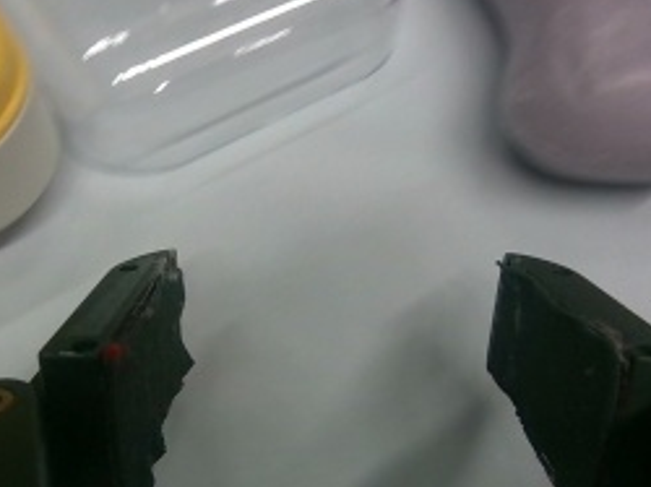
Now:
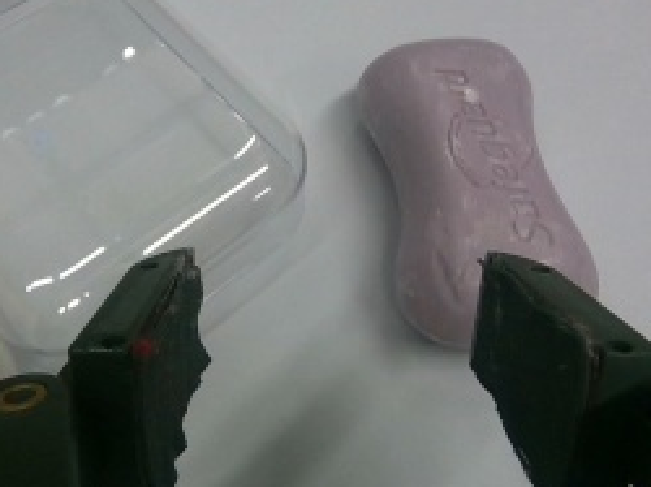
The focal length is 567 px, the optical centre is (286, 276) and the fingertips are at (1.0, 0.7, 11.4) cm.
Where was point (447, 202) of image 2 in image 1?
out of view
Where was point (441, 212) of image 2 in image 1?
[567, 6]
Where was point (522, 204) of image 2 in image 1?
out of view
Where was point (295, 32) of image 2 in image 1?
out of view
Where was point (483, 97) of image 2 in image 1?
out of view
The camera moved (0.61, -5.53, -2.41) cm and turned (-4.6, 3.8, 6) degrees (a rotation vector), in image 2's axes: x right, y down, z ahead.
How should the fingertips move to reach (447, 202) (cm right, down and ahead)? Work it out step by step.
Match in image 1: out of view, so can't triangulate
Depth by eye: about 14.0 cm
Right of the camera = (x - centre x) * depth / focal length = (447 - 286) * 14.0 / 567 = 4.0 cm
Down from the camera = (y - centre y) * depth / focal length = (202 - 276) * 14.0 / 567 = -1.8 cm
Offset = (right, down, depth) - fingertips = (4.0, -1.8, 14.0) - (1.0, 0.7, 11.4) = (3.0, -2.5, 2.6) cm
Between the fingers? no
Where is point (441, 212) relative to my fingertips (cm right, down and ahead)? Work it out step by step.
Match in image 1: (567, 6)
Lens distortion: small
Corrected for the turn = (567, 6) rotated by (4.6, -3.8, -6) degrees = (501, -70)
Parallax in y = -70 - 212 = -282 px
Pixels from centre = -70 - 276 = -346 px
Depth = (focal length * move down - pixels from centre * move ahead) / parallax = (567 * (-5.53) - (-346) * (-2.41)) / (-282) = (-3135.51 - 833.86) / (-282) = -3969.37 / (-282) = 14.1 cm
Right of the camera = (x - centre x) * depth / focal length = (441 - 286) * 14.1 / 567 = 3.9 cm
Down from the camera = (y - centre y) * depth / focal length = (212 - 276) * 14.1 / 567 = -1.6 cm
Offset = (right, down, depth) - fingertips = (3.9, -1.6, 14.1) - (1.0, 0.7, 11.4) = (2.9, -2.3, 2.7) cm
Between the fingers? no
